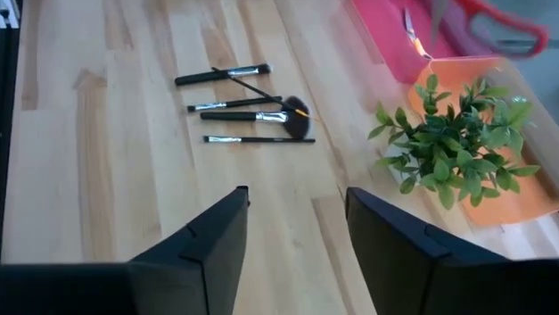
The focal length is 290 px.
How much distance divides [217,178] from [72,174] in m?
0.156

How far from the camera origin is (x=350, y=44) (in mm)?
518

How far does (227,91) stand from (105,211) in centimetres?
21.4

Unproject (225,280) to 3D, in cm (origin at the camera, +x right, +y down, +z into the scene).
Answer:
(-1.4, 3.2, 7.5)

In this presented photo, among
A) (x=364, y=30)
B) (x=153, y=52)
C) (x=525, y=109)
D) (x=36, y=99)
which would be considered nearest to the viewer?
(x=525, y=109)

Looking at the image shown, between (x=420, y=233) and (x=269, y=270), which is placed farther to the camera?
(x=269, y=270)

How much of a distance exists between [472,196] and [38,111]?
485 millimetres

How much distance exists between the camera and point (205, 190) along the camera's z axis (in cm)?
34.1

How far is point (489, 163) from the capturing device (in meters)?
0.292

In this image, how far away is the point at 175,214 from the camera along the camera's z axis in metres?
0.321

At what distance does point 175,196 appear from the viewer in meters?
0.329

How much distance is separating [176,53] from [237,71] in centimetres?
9.0

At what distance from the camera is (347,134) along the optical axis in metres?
0.428

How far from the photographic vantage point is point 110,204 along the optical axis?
30.8 centimetres

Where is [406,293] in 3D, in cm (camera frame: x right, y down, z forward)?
(3.0, 3.2, 6.9)

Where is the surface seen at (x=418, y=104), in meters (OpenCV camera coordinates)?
(0.229, -0.087, 0.480)

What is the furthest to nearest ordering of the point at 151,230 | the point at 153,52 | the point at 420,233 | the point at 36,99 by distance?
the point at 153,52
the point at 36,99
the point at 151,230
the point at 420,233

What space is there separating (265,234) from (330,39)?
359mm

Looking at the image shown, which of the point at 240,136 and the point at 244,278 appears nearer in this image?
the point at 244,278

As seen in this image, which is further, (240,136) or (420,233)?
(240,136)

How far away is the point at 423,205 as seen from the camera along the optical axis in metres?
0.407

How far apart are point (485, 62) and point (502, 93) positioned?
0.191m

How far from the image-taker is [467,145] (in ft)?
0.992
